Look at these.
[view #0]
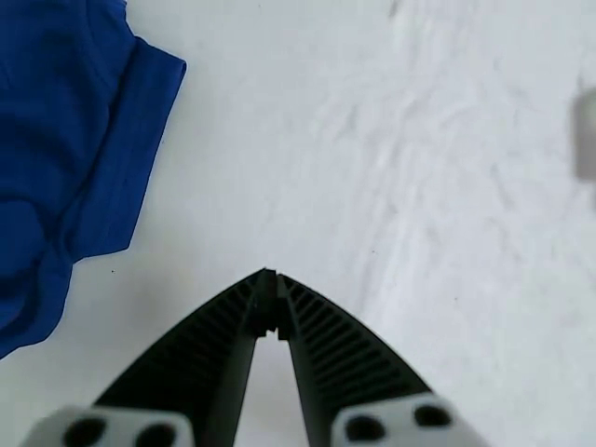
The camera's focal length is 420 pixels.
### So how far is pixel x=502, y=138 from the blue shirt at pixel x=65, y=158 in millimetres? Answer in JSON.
{"answer_mm": 208}

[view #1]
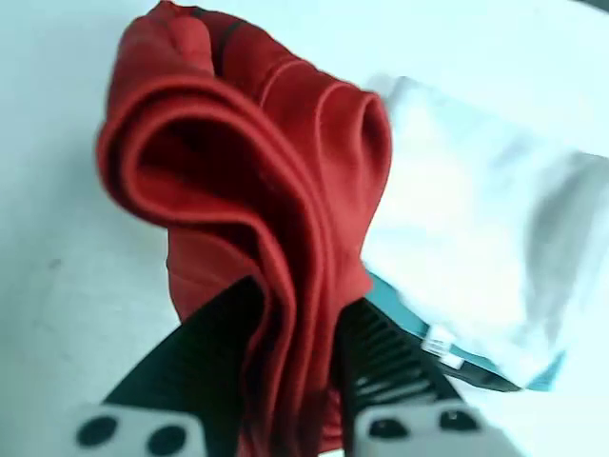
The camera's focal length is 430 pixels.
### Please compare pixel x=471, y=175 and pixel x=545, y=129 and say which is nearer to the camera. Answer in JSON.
{"answer": "pixel x=471, y=175"}

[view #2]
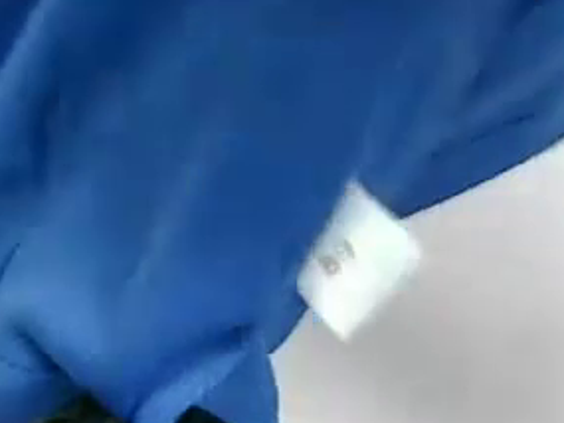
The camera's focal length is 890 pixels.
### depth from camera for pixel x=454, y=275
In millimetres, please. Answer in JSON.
{"answer_mm": 200}

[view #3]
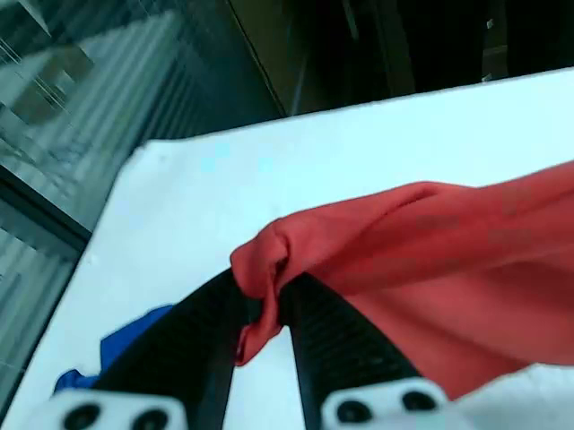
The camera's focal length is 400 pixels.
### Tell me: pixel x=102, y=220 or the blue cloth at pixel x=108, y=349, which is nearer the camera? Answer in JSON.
{"answer": "blue cloth at pixel x=108, y=349"}

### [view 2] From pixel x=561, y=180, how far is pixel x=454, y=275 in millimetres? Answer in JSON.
{"answer_mm": 29}

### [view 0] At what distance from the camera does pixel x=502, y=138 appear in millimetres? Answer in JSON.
{"answer_mm": 194}

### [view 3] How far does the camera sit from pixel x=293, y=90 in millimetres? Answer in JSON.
{"answer_mm": 1931}

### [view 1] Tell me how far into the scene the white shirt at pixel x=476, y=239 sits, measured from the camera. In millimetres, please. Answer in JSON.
{"answer_mm": 255}

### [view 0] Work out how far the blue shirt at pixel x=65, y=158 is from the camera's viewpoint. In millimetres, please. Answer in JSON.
{"answer_mm": 207}

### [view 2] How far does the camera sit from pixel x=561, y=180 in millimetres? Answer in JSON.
{"answer_mm": 198}

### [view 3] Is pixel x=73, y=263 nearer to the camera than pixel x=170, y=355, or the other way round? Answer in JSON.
{"answer": "pixel x=170, y=355"}

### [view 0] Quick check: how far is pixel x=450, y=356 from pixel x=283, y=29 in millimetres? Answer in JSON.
{"answer_mm": 180}

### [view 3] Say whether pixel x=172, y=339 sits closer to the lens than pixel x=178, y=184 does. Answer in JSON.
{"answer": true}

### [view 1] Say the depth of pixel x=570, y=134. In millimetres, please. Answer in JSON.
{"answer_mm": 327}

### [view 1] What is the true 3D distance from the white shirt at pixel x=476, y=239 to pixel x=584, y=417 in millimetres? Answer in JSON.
{"answer_mm": 179}

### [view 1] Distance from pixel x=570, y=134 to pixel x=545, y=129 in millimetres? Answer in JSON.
{"answer_mm": 21}

